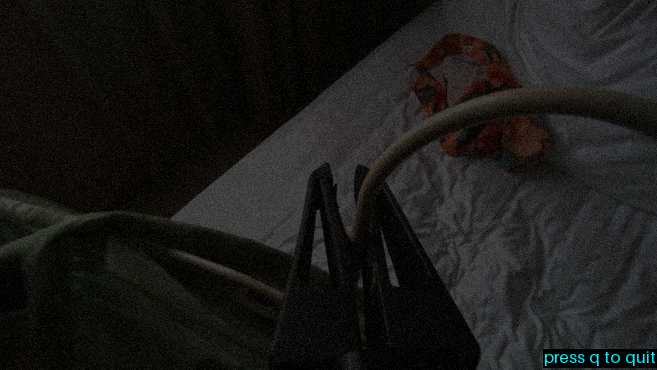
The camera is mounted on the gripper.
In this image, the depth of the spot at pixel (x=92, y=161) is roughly 165.2 centimetres.
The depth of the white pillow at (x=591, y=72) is 77.4 centimetres.
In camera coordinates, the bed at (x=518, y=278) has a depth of 72.5 centimetres.
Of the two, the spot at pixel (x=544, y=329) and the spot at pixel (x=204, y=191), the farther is the spot at pixel (x=204, y=191).
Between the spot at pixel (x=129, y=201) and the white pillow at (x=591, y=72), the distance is 199.0 centimetres.
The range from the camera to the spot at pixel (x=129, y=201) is 187.7 centimetres.
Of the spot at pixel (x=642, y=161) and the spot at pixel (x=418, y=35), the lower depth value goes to the spot at pixel (x=642, y=161).
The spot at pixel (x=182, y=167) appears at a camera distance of 197.0 centimetres.
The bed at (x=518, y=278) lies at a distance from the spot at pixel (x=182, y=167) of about 174.9 centimetres.
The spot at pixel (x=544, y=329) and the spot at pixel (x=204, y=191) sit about 78.0 centimetres from each other.
